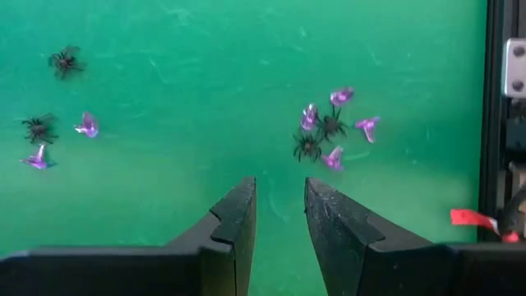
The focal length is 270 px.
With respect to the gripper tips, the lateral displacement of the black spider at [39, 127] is 22.5 centimeters left.
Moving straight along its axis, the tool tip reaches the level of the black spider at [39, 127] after 14.9 centimeters.
